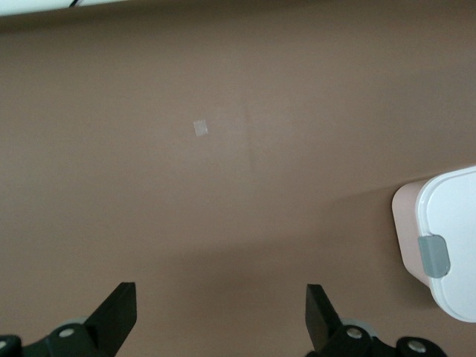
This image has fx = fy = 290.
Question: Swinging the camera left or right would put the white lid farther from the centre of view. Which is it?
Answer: left

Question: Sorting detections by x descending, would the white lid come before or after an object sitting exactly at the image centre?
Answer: before

